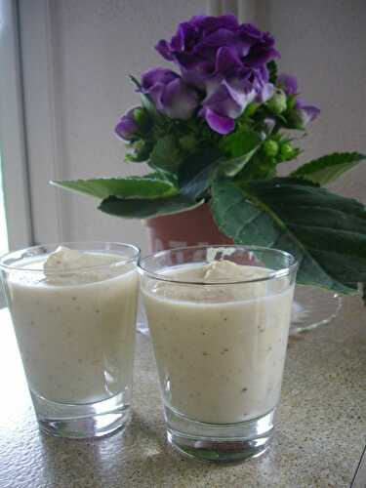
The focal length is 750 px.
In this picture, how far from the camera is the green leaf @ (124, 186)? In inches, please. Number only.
20.3
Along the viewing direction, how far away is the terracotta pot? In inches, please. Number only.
21.0
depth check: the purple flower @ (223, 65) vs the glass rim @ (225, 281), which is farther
purple flower
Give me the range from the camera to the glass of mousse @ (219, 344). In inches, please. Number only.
14.7
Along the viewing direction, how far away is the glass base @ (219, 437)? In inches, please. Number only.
15.2
